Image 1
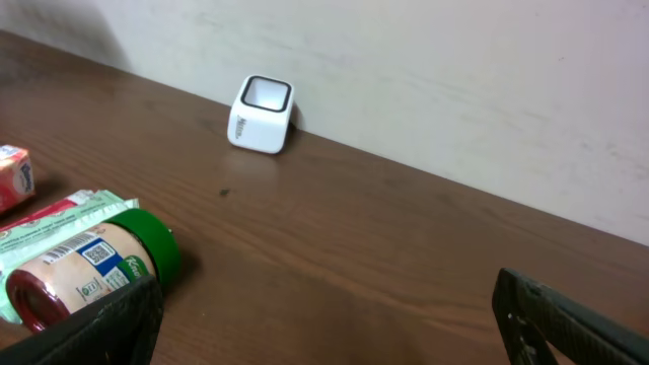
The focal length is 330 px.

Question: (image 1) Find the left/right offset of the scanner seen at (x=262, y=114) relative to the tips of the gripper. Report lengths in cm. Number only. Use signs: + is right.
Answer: -8.8

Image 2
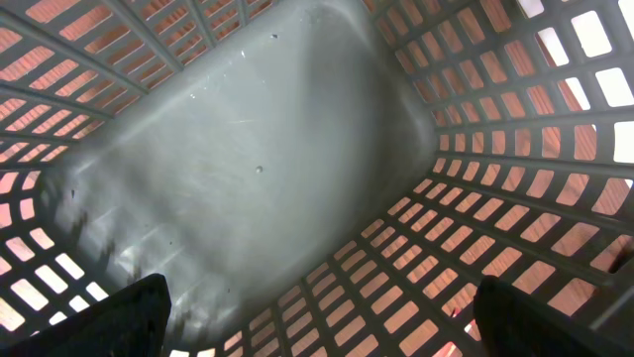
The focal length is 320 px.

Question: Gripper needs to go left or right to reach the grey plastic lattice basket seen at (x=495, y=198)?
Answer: right

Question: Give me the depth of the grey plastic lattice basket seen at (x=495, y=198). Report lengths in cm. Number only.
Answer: 25.8

